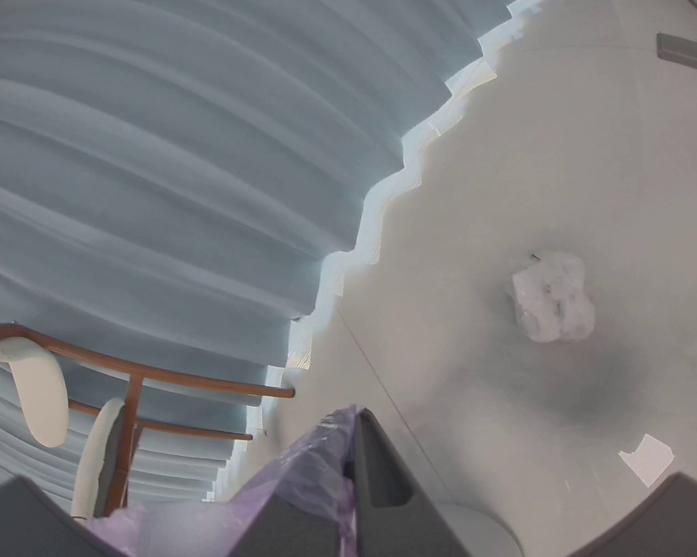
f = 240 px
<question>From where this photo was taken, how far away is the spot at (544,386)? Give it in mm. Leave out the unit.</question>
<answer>194</answer>
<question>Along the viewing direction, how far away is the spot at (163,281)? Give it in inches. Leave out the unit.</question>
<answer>17.7</answer>
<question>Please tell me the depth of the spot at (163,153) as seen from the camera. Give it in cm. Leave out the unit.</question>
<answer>31.1</answer>
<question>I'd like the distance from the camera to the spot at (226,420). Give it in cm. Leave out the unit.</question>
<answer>67.5</answer>
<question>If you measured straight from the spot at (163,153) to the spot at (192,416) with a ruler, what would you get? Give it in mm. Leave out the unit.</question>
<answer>745</answer>
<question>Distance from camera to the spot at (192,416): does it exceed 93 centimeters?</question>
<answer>No</answer>
